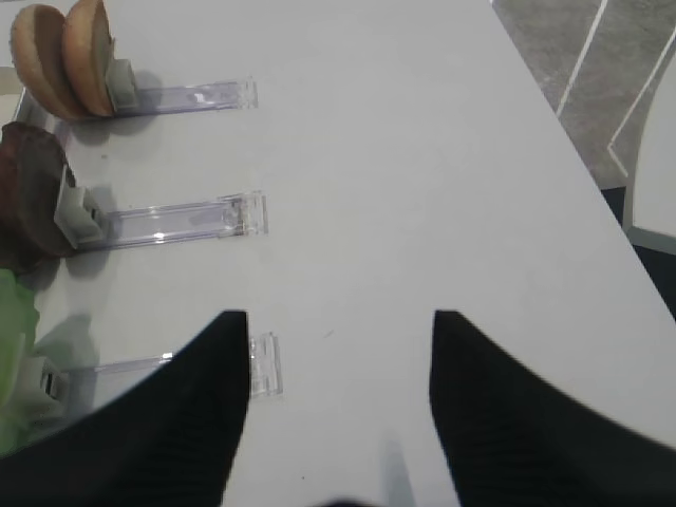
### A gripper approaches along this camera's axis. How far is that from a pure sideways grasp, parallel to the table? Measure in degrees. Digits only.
56

